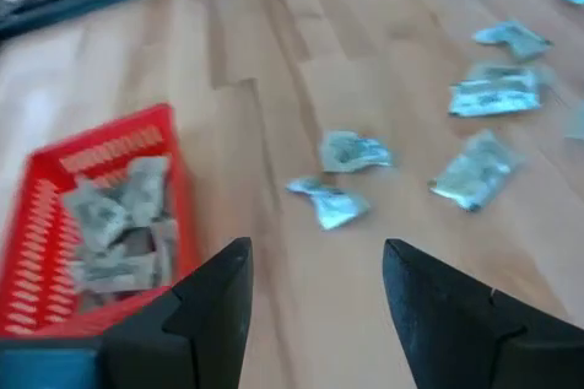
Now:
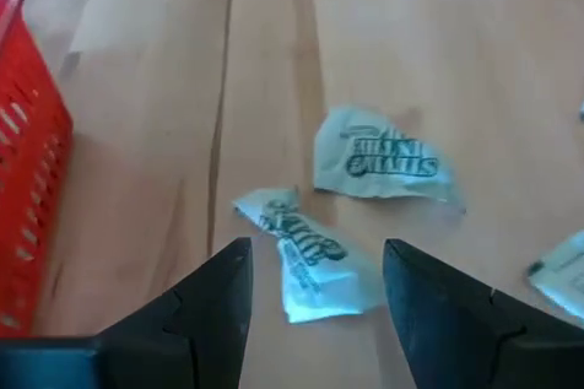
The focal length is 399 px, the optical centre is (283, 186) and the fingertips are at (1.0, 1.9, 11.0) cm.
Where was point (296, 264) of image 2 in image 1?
[322, 201]
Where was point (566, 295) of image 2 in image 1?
[446, 191]
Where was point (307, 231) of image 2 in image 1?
[325, 186]
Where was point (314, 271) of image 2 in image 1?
[331, 200]
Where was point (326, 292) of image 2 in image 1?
[339, 209]
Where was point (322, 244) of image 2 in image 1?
[333, 190]
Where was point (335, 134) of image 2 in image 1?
[330, 144]
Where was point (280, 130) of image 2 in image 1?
[300, 148]
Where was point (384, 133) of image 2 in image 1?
[354, 139]
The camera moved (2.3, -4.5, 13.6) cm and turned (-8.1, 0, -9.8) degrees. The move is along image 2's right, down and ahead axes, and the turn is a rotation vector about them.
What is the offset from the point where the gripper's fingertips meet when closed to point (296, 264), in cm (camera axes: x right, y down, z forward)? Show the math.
In image 1: (322, 201)
Lens distortion: small
With the camera's turn undone = (322, 201) rotated by (8.1, 0, 9.8) degrees = (324, 151)
Shift in y = 151 − 264 = -113 px
Pixels from centre = 151 − 186 = -35 px
Depth = (focal length × move down − pixels from centre × move ahead) ÷ shift = (399 × (-4.5) − (-35) × 13.6) ÷ (-113) = (-1795.5 − (-476)) ÷ (-113) = -1319.5 ÷ (-113) = 11.7 cm
Right of the camera = (x − centre x) × depth ÷ focal length = (296 − 283) × 11.7 ÷ 399 = 0.4 cm
Down from the camera = (y − centre y) × depth ÷ focal length = (264 − 186) × 11.7 ÷ 399 = 2.3 cm
Offset = (right, down, depth) − fingertips = (0.4, 2.3, 11.7) − (1.0, 1.9, 11.0) = (-0.6, 0.4, 0.7) cm
Would closing now pinch that exact spot? maybe
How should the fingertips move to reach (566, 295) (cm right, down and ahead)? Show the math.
In image 1: (446, 191)
Lens distortion: small
With the camera's turn undone = (446, 191) rotated by (8.1, 0, 9.8) degrees = (448, 163)
Shift in y = 163 − 295 = -132 px
Pixels from centre = 163 − 186 = -23 px
Depth = (focal length × move down − pixels from centre × move ahead) ÷ shift = (399 × (-4.5) − (-23) × 13.6) ÷ (-132) = (-1795.5 − (-312.8)) ÷ (-132) = -1482.7 ÷ (-132) = 11.2 cm
Right of the camera = (x − centre x) × depth ÷ focal length = (566 − 283) × 11.2 ÷ 399 = 7.9 cm
Down from the camera = (y − centre y) × depth ÷ focal length = (295 − 186) × 11.2 ÷ 399 = 3.1 cm
Offset = (right, down, depth) − fingertips = (7.9, 3.1, 11.2) − (1.0, 1.9, 11.0) = (6.9, 1.2, 0.2) cm
Would closing now pinch that exact spot? no
